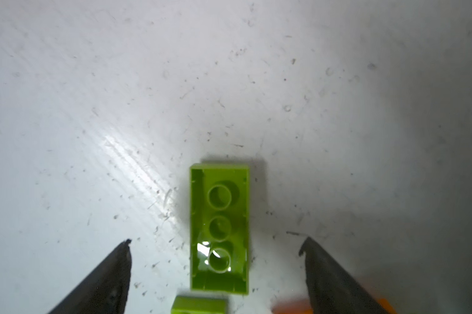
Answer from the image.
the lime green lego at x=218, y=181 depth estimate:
0.114 m.
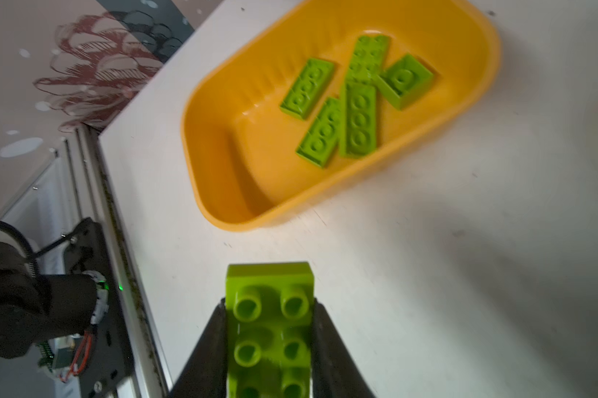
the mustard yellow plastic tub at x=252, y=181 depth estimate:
0.270 m.
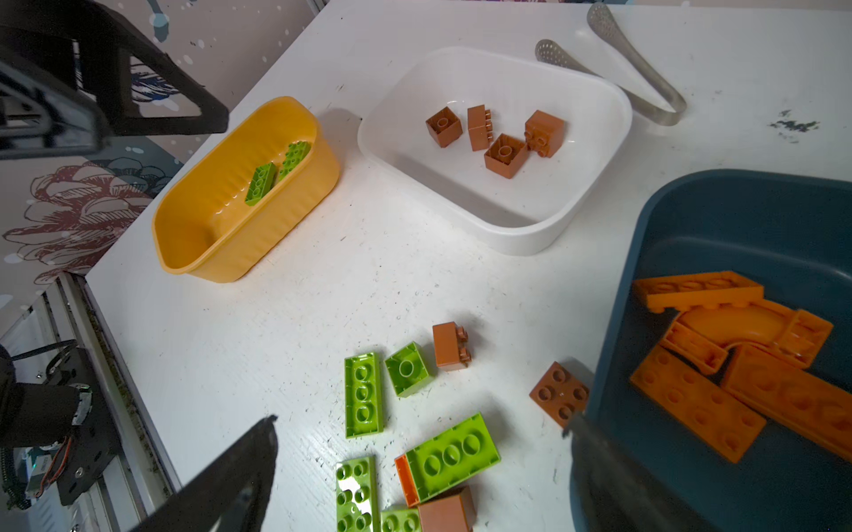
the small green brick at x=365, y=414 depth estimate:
0.263 m.
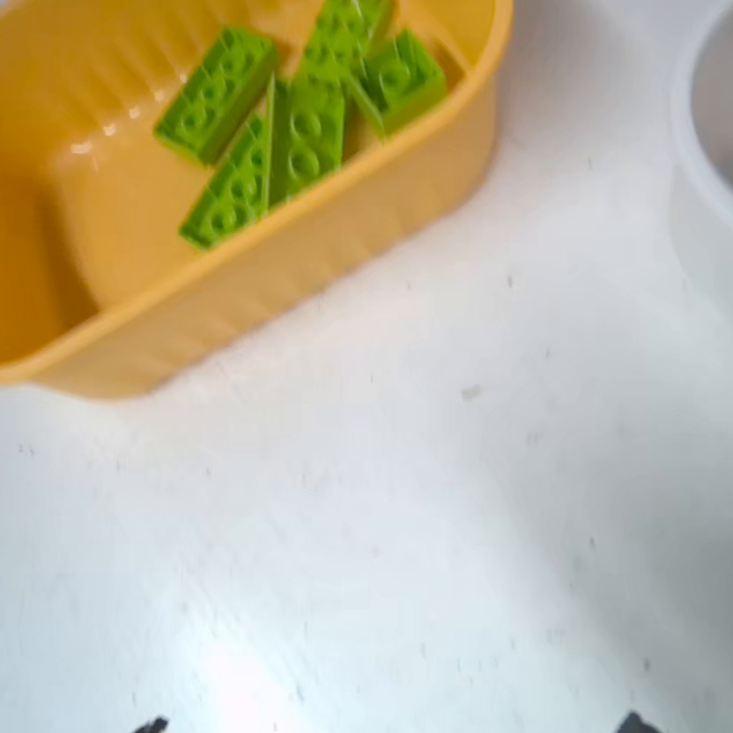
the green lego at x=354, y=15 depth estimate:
0.273 m.
